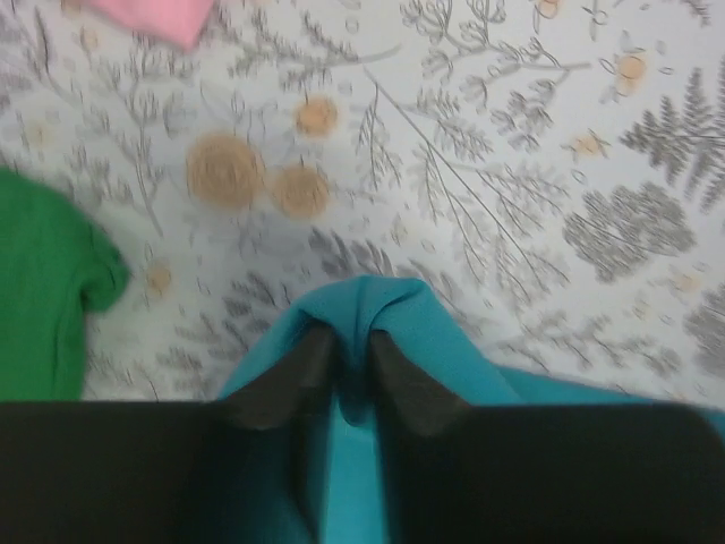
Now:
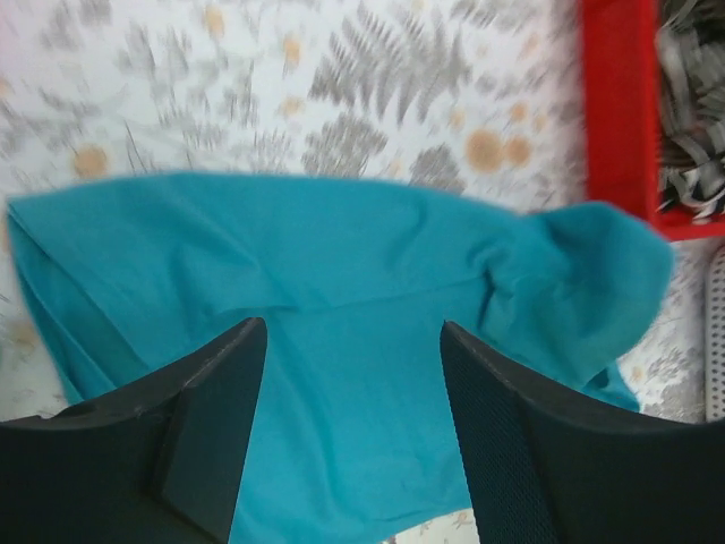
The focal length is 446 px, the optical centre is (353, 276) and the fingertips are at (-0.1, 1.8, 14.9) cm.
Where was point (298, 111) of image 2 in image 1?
[597, 155]
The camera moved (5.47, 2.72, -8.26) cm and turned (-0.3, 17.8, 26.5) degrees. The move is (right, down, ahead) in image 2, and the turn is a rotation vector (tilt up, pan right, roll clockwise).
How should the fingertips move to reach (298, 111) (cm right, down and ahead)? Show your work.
Match in image 1: (597, 155)
Lens distortion: small
Without the rotation = (597, 155) rotated by (0.3, -17.8, -26.5) degrees = (373, 105)
Shift in x = 373 - 298 = 75 px
Pixels from centre = 373 - 353 = 20 px
Depth = (focal length * move right - pixels from centre * move ahead) / shift = (446 * 5.47 - 20 * (-8.26)) / 75 = (2439.62 - (-165.2)) / 75 = 2604.82 / 75 = 34.7 cm
Right of the camera = (x - centre x) * depth / focal length = (298 - 353) * 34.7 / 446 = -4.3 cm
Down from the camera = (y - centre y) * depth / focal length = (111 - 276) * 34.7 / 446 = -12.8 cm
Offset = (right, down, depth) - fingertips = (-4.3, -12.8, 34.7) - (-0.1, 1.8, 14.9) = (-4.2, -14.6, 19.8) cm
Is that point where the fingertips would close? no
